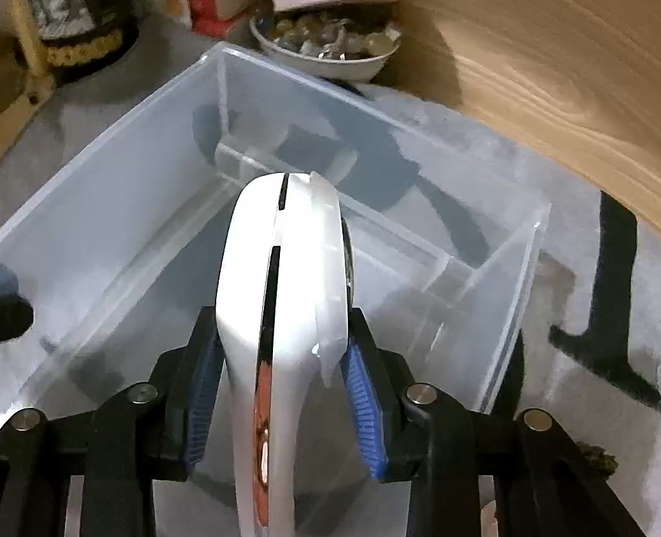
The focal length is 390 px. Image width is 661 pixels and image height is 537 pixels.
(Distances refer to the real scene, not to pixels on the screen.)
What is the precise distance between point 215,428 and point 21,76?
346 mm

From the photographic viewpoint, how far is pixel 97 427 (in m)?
0.062

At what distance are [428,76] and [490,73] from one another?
0.054m

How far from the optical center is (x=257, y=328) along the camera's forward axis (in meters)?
0.094

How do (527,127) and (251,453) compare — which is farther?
(527,127)

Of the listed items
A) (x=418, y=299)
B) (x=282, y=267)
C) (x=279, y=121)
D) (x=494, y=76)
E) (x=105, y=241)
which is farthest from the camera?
(x=494, y=76)

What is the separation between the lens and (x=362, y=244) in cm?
20.3

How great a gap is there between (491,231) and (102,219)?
6.52 inches

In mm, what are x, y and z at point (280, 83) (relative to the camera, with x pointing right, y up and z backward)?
(-20, 79, -154)

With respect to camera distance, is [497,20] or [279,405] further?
[497,20]

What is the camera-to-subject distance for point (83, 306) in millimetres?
158

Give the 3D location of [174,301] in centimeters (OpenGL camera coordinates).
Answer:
(-7.2, -1.6, -17.3)

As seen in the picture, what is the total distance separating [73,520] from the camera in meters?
0.114

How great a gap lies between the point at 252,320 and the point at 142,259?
0.114 meters

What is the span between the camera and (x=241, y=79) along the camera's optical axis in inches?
6.36

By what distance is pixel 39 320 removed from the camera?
0.143 m

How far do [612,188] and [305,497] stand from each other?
33.6 centimetres

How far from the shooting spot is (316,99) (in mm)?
153

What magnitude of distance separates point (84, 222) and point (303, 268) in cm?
9.9

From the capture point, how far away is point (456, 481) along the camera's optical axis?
0.059 m

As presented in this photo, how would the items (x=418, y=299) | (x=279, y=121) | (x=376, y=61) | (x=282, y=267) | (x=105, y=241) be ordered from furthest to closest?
(x=376, y=61)
(x=418, y=299)
(x=279, y=121)
(x=105, y=241)
(x=282, y=267)

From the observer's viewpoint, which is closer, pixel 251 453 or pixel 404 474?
pixel 404 474

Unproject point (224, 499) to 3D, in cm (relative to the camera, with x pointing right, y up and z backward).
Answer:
(-3.9, -9.6, -13.7)
